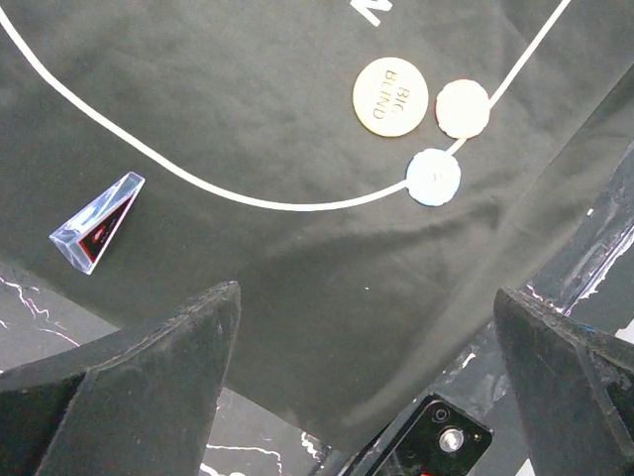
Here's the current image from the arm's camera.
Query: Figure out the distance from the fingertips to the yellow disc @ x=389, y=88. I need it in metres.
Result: ~0.181 metres
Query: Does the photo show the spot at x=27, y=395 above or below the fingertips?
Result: below
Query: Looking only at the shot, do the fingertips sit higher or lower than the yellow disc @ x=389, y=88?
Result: lower
